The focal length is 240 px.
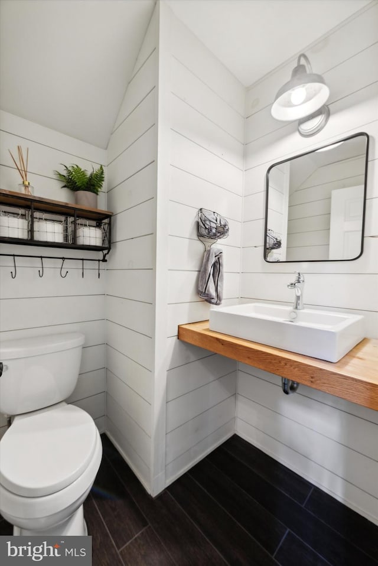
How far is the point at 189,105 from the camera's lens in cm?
130

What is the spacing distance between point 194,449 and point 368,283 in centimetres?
136

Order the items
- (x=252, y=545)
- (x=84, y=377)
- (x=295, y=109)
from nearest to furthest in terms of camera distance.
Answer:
1. (x=252, y=545)
2. (x=295, y=109)
3. (x=84, y=377)

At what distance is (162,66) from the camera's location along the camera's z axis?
1146 millimetres

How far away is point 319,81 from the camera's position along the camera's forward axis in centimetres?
111

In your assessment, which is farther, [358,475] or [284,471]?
[284,471]

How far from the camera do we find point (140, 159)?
1.29 metres

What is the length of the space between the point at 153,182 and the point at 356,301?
1.19 meters

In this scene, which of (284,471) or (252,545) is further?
(284,471)

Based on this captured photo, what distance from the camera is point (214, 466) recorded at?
1.46 meters

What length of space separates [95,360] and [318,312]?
1.44 m

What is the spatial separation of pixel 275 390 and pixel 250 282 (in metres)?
0.72

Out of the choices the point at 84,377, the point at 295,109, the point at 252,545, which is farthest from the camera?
the point at 84,377

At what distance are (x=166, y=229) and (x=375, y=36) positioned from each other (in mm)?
1357

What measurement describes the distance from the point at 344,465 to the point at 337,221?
128 cm

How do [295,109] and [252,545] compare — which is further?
[295,109]

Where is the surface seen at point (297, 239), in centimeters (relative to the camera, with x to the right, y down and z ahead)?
(65, -26, 142)

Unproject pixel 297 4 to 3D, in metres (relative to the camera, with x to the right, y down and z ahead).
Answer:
(0.54, -1.39, 1.18)

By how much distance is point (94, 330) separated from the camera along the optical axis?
5.39 feet

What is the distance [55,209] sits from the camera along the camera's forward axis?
1348 mm

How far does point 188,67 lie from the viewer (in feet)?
4.21

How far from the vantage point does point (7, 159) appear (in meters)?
1.28

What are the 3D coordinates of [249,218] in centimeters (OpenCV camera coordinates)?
(42, -45, 165)
